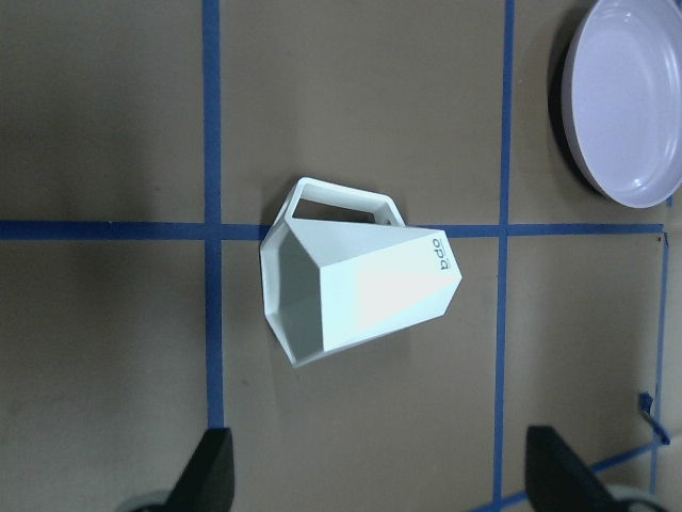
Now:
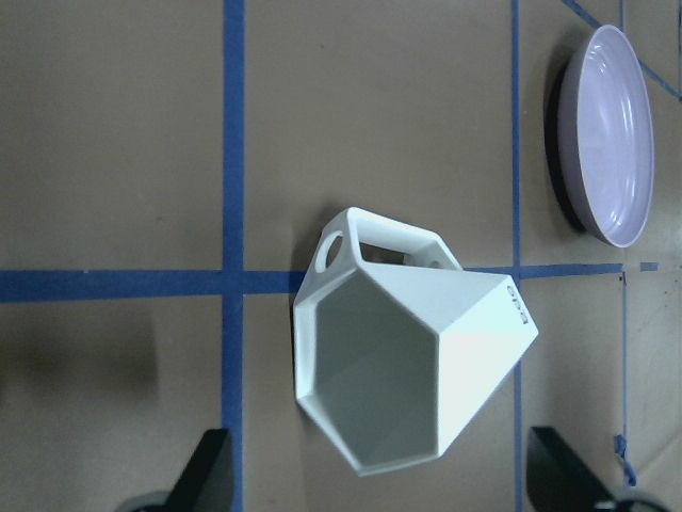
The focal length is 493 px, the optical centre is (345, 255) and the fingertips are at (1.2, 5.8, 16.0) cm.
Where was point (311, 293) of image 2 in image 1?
[267, 240]
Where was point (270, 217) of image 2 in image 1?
[242, 184]
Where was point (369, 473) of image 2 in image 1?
[297, 365]
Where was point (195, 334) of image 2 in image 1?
[185, 266]
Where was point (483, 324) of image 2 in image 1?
[383, 265]
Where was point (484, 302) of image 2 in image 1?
[391, 249]
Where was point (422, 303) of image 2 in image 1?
[322, 247]
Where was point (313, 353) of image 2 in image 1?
[278, 284]
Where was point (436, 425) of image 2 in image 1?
[322, 331]
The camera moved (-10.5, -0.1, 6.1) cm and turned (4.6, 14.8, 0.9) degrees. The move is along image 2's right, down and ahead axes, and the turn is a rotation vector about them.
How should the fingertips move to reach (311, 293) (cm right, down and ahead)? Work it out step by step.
Match in image 1: (267, 240)
Lens distortion: small
With the camera's turn undone = (267, 240) rotated by (-4.6, -14.8, -0.9) degrees = (128, 283)
Shift in x = 128 - 311 = -183 px
Pixels from centre = 128 - 345 = -217 px
Depth = (focal length * move right - pixels from centre * move ahead) / shift = (493 * (-10.5) - (-217) * 6.1) / (-183) = (-5176.5 - (-1323.7)) / (-183) = -3852.8 / (-183) = 21.1 cm
Right of the camera = (x - centre x) * depth / focal length = (311 - 345) * 21.1 / 493 = -1.5 cm
Down from the camera = (y - centre y) * depth / focal length = (293 - 255) * 21.1 / 493 = 1.6 cm
From the fingertips = (right, down, depth) - fingertips = (-1.5, 1.6, 21.1) - (1.2, 5.8, 16.0) = (-2.7, -4.2, 5.1) cm
Between the fingers? no
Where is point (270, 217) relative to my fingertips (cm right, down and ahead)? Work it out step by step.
Match in image 1: (242, 184)
Lens distortion: small
With the camera's turn undone = (242, 184) rotated by (-4.6, -14.8, -0.9) degrees = (99, 222)
Shift in x = 99 - 270 = -171 px
Pixels from centre = 99 - 345 = -246 px
Depth = (focal length * move right - pixels from centre * move ahead) / shift = (493 * (-10.5) - (-246) * 6.1) / (-171) = (-5176.5 - (-1500.6)) / (-171) = -3675.9 / (-171) = 21.5 cm
Right of the camera = (x - centre x) * depth / focal length = (270 - 345) * 21.5 / 493 = -3.3 cm
Down from the camera = (y - centre y) * depth / focal length = (217 - 255) * 21.5 / 493 = -1.7 cm
From the fingertips = (right, down, depth) - fingertips = (-3.3, -1.7, 21.5) - (1.2, 5.8, 16.0) = (-4.5, -7.5, 5.5) cm
Between the fingers? no
